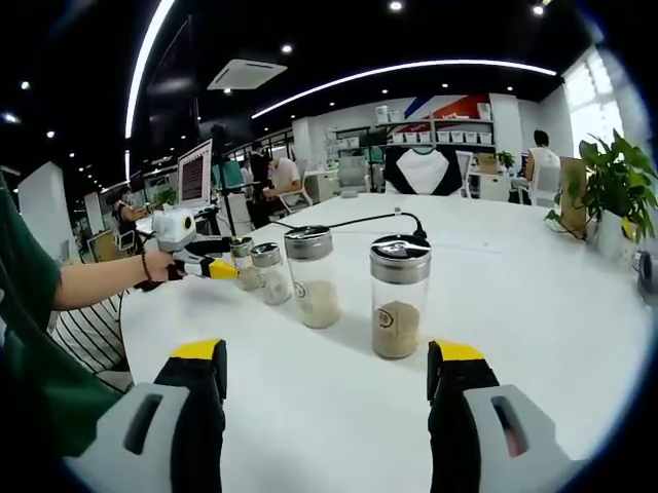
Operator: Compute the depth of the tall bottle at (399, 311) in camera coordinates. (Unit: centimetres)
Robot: It's 17.5 cm away.
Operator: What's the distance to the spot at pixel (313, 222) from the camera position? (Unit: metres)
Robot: The depth is 0.726 m.
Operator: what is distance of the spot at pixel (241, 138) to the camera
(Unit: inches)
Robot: Estimated at 68.4 in.
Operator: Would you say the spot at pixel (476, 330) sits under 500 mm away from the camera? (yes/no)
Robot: Yes.
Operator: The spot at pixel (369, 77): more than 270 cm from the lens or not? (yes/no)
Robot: Yes.
